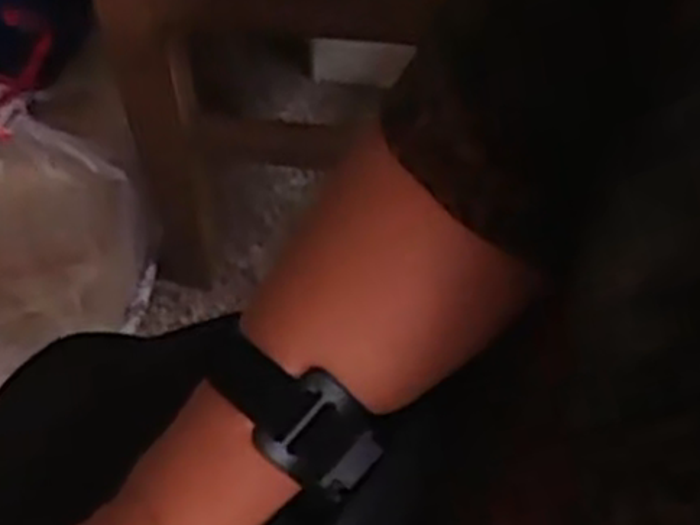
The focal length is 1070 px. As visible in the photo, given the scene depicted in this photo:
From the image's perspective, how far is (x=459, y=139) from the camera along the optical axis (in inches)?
13.96

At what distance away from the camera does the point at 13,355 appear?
0.90 m

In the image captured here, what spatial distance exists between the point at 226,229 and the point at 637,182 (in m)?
0.74

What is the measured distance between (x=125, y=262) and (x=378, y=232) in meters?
0.55

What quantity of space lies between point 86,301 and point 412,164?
58.3 cm

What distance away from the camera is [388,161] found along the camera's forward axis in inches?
14.82

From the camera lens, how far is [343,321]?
1.230 ft

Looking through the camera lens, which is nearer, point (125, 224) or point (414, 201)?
point (414, 201)

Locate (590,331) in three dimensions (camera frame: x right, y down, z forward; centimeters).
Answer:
(6.4, 1.9, 30.2)

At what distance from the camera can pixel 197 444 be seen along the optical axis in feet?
1.22

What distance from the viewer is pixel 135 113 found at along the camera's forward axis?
2.830 ft

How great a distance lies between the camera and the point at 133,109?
2.828ft

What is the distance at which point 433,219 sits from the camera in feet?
1.21

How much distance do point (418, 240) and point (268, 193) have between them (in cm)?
66.6

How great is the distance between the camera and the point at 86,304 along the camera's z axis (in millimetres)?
893

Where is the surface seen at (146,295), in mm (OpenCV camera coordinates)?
(-187, 31, 965)

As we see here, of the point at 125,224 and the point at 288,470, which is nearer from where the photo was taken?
the point at 288,470

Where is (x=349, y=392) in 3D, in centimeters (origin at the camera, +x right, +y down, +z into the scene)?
(-0.1, 4.6, 38.0)

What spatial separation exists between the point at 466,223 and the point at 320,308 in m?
0.06
